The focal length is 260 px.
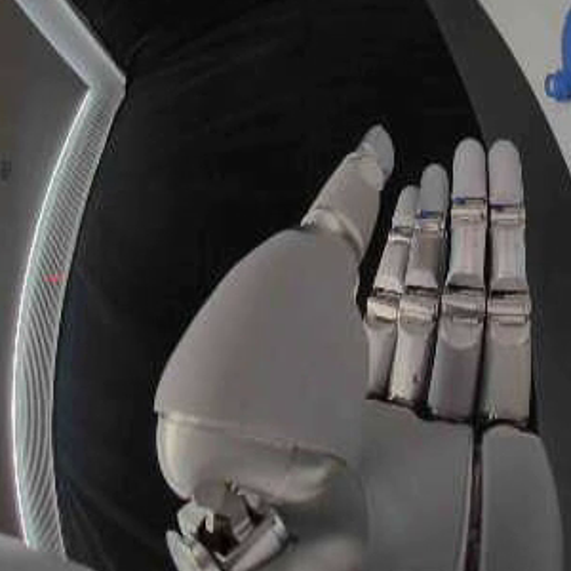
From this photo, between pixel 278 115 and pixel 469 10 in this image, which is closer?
pixel 469 10

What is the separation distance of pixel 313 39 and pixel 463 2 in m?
0.884

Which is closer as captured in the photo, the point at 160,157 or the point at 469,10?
the point at 469,10

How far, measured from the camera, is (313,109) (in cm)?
82.8

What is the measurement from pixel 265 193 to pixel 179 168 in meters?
0.442

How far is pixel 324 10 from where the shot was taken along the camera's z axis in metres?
0.969

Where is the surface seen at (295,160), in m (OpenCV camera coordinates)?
(0.028, -0.321, 0.802)

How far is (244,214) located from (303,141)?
273 millimetres

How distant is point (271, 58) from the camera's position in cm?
99.0

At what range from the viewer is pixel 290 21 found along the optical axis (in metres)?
1.028

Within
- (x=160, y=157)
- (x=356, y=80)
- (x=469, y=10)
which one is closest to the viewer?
(x=469, y=10)

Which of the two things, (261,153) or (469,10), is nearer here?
(469,10)

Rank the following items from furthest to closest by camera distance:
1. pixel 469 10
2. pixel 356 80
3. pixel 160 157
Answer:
pixel 160 157 → pixel 356 80 → pixel 469 10

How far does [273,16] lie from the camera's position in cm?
109.1

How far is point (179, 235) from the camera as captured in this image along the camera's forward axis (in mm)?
874

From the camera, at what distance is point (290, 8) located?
1.063 meters

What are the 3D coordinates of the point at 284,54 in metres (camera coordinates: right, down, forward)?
(-0.035, -0.807, 0.968)

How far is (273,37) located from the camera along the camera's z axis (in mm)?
1035

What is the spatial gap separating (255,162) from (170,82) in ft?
2.935

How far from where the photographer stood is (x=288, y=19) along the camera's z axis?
1.037 m

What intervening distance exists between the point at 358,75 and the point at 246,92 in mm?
478

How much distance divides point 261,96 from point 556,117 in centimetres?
101.8

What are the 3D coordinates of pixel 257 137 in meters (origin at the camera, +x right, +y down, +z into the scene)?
(-0.111, -0.425, 0.889)
